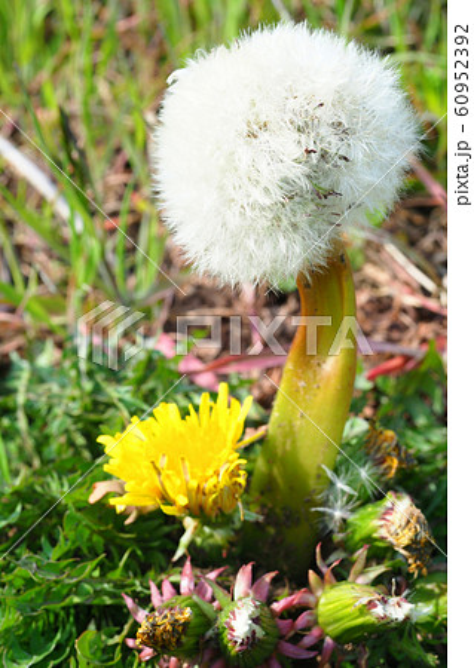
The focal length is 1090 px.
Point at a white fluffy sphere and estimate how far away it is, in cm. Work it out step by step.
Location: (278, 149)
Edge pixels: (174, 235), (385, 63)
Span in the image = √((385 - 174)² + (235 - 63)²) = 272 px
Real span ≈ 6.3 cm
Distance from the camera = focal length · real span / span in the image = 1090 · 6.3 / 272 = 25.2 cm
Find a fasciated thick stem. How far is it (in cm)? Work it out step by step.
Location: (306, 417)
Edge pixels: (280, 566), (339, 251)
Span in the image = √((339 - 280)² + (566 - 251)²) = 320 px
Real span ≈ 8.4 cm
Distance from the camera = focal length · real span / span in the image = 1090 · 8.4 / 320 = 28.6 cm
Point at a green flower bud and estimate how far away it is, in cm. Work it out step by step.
Location: (358, 612)
Edge pixels: (317, 612), (412, 610)
Span in the image = √((412 - 317)² + (612 - 610)²) = 95 px
Real span ≈ 2.2 cm
Distance from the camera = focal length · real span / span in the image = 1090 · 2.2 / 95 = 25.2 cm
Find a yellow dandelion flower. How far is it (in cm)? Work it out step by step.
Location: (182, 457)
Edge pixels: (109, 472), (247, 441)
Span in the image = √((247 - 109)² + (472 - 441)²) = 141 px
Real span ≈ 3.5 cm
Distance from the camera = focal length · real span / span in the image = 1090 · 3.5 / 141 = 27.1 cm
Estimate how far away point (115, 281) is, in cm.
41.0
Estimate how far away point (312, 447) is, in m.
0.28
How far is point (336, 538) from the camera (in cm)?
28.5
